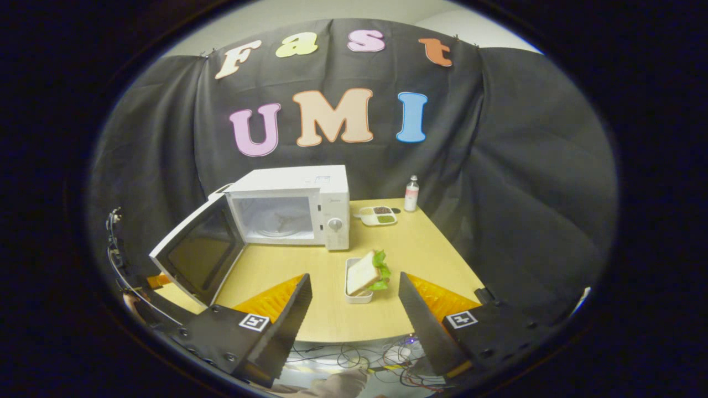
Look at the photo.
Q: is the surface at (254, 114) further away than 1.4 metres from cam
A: No
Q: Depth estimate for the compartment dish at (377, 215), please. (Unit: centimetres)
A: Approx. 79.6 centimetres
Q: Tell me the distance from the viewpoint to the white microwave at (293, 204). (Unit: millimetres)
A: Approx. 784 millimetres
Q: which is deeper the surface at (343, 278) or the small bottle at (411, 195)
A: The small bottle at (411, 195)
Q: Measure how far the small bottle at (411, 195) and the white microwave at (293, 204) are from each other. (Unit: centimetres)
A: Approx. 55.0 centimetres
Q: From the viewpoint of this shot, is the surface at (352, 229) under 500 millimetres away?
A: No
